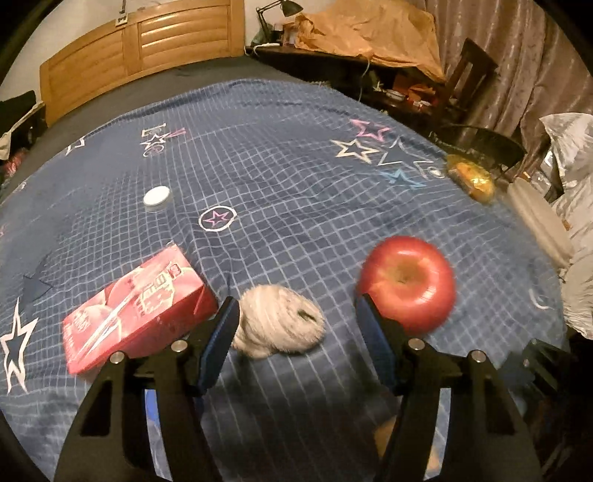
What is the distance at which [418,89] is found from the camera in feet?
3.259

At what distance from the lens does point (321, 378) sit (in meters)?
0.136

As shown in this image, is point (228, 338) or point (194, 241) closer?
point (228, 338)

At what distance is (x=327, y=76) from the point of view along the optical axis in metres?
0.993

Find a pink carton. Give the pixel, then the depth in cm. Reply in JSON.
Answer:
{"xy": [137, 308], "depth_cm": 11.7}

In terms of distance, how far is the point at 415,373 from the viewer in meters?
0.055

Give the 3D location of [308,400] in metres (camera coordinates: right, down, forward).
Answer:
(0.007, 0.102, 0.125)

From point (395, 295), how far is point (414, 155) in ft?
0.973

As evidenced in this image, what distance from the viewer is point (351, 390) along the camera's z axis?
130mm

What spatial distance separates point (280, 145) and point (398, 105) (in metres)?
0.875

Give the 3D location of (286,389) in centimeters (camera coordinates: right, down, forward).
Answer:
(-0.8, 9.5, 12.9)

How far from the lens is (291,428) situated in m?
0.112

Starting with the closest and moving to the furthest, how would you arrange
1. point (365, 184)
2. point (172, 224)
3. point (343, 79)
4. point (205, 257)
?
point (205, 257) < point (172, 224) < point (365, 184) < point (343, 79)

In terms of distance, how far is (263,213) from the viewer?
0.225 m

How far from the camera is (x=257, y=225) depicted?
21.5 centimetres

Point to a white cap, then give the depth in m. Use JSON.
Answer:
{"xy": [158, 197], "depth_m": 0.233}

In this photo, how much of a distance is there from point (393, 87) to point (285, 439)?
155.6 cm

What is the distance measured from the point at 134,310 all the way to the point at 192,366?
0.087 meters

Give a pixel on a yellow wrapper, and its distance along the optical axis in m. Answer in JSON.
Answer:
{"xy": [473, 178], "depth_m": 0.266}

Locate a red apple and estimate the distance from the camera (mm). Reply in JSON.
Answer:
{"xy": [408, 282], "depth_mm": 130}

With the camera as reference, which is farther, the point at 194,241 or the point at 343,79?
the point at 343,79

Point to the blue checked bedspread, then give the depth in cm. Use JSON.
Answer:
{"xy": [282, 178], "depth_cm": 26.0}
